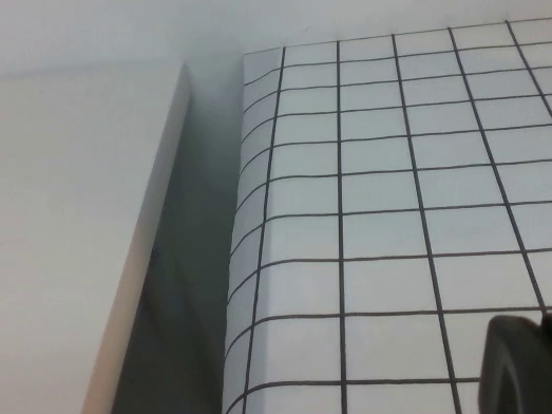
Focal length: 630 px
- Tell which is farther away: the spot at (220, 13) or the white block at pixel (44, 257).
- The spot at (220, 13).
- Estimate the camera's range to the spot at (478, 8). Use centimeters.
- Approx. 60.2 centimeters.
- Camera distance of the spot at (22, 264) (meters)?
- Approx. 0.441 meters.
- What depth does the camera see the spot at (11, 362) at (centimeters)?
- Approx. 37.3 centimeters.
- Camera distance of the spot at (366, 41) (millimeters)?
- Approx. 621 millimeters.
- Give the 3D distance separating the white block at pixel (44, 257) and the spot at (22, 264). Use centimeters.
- Approx. 1.5 centimeters.
